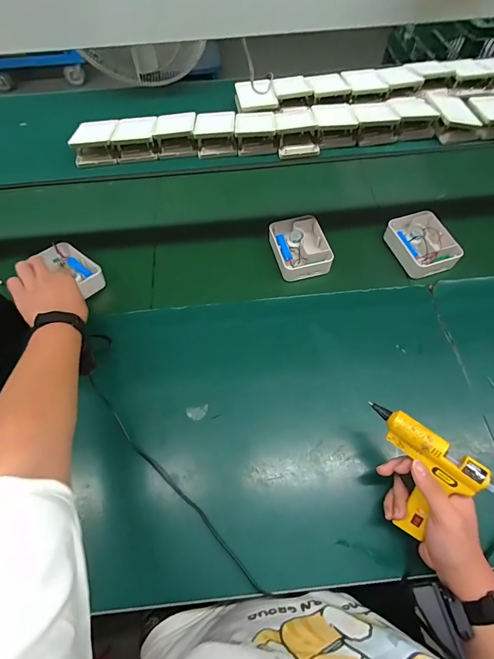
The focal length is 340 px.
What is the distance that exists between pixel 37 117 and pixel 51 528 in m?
1.263

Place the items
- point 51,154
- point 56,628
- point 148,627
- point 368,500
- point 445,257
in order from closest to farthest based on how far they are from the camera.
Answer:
point 56,628 < point 368,500 < point 148,627 < point 445,257 < point 51,154

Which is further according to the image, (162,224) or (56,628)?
(162,224)

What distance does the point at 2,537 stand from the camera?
0.851 feet

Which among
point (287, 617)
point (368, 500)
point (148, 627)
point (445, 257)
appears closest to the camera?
point (287, 617)

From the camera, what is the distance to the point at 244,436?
58.3 cm

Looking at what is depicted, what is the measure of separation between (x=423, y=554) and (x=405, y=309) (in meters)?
0.376

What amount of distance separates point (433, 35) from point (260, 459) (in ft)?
5.133

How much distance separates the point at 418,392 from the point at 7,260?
884 millimetres

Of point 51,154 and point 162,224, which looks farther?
point 51,154

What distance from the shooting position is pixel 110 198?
2.883ft

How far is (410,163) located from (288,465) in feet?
2.367

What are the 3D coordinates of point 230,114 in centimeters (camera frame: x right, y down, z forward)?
(-4.4, -55.3, 87.5)

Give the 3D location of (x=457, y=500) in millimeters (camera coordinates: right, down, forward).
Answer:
(244, 199, 386)

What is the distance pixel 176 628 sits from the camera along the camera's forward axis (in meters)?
0.510

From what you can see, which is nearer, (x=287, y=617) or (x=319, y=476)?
(x=287, y=617)

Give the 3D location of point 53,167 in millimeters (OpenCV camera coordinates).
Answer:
(-656, -549, 1155)

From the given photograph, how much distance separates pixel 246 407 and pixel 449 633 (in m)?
0.377

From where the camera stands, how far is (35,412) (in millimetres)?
344

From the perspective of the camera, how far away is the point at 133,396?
1.888ft

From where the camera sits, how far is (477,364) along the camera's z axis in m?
0.552

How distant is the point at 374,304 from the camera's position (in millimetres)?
606

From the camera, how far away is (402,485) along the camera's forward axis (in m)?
0.431
